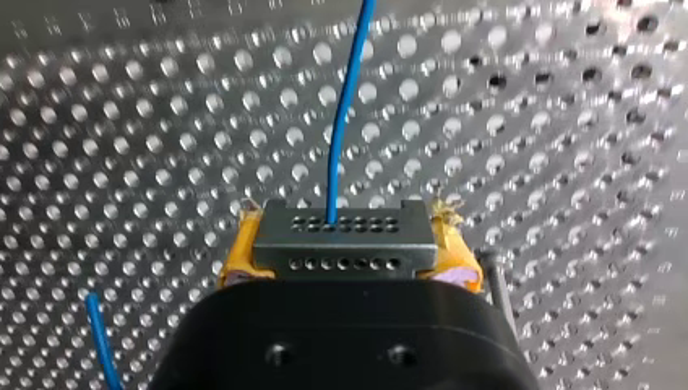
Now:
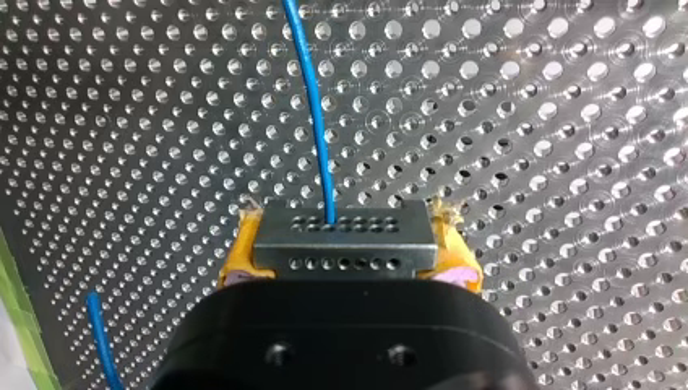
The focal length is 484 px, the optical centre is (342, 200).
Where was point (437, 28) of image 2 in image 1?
[78, 268]
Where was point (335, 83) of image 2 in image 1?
[20, 304]
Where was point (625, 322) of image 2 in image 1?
out of view
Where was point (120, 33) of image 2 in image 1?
out of view
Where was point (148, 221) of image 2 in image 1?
out of view
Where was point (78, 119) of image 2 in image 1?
out of view
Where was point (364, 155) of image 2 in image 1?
[60, 354]
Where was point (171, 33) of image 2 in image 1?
out of view
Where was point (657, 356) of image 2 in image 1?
out of view
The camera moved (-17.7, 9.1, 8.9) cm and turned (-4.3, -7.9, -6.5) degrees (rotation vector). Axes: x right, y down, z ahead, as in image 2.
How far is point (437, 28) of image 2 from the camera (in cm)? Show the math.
Match in image 1: (78, 268)
Lens distortion: small
Corrected for the turn = (78, 268) rotated by (4.3, 7.9, 6.5) degrees = (157, 204)
Disparity in x = 157 - 437 = -280 px
Pixels from centre = 157 - 342 = -185 px
Depth = (focal length × move right - pixels from centre × move ahead) / disparity = (484 × (-17.7) - (-185) × 8.9) / (-280) = (-8566.8 - (-1646.5)) / (-280) = -6920.3 / (-280) = 24.7 cm
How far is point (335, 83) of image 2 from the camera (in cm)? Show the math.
Match in image 1: (20, 304)
Lens distortion: small
Corrected for the turn = (20, 304) rotated by (4.3, 7.9, 6.5) degrees = (105, 230)
Disparity in x = 105 - 335 = -230 px
Pixels from centre = 105 - 342 = -237 px
Depth = (focal length × move right - pixels from centre × move ahead) / disparity = (484 × (-17.7) - (-237) × 8.9) / (-230) = (-8566.8 - (-2109.3)) / (-230) = -6457.5 / (-230) = 28.1 cm
